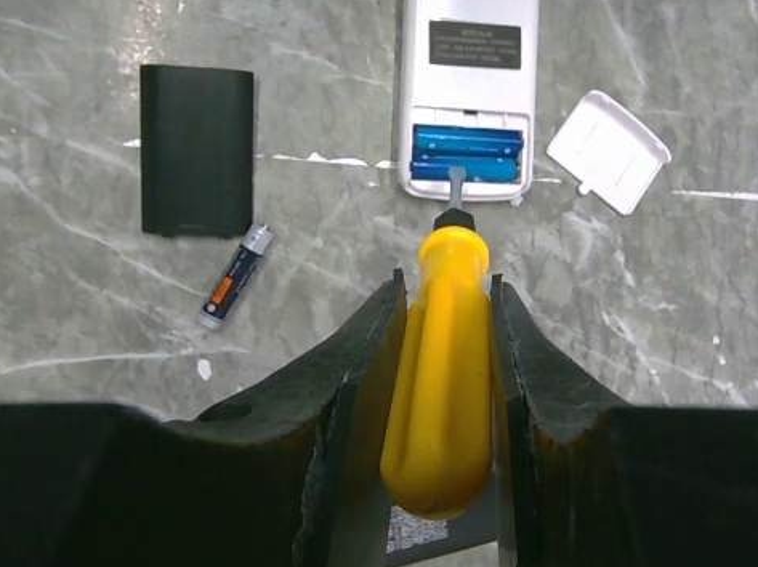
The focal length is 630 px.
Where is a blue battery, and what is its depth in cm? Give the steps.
Location: (447, 140)
Edges: (413, 138), (520, 144)
Span in pixels = √((520 − 413)² + (144 − 138)²) = 107 px
Physical span ≈ 4.3 cm
Distance from the camera = focal length × physical span / span in pixels = 630 × 4.3 / 107 = 25.3 cm
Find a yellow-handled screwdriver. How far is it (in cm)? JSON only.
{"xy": [436, 452], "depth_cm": 10.3}
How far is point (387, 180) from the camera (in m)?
0.258
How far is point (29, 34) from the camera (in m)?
0.224
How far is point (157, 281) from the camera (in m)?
0.238
